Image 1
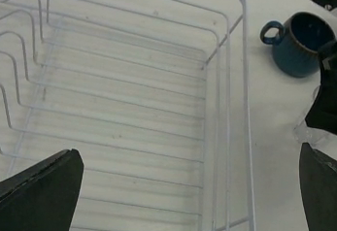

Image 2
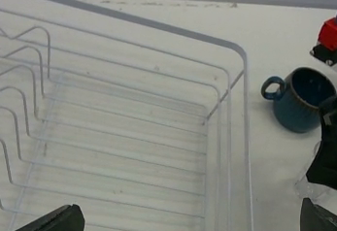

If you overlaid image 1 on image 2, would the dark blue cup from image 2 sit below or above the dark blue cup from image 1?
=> Below
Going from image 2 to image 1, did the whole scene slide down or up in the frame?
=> Up
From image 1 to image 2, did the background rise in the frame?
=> No
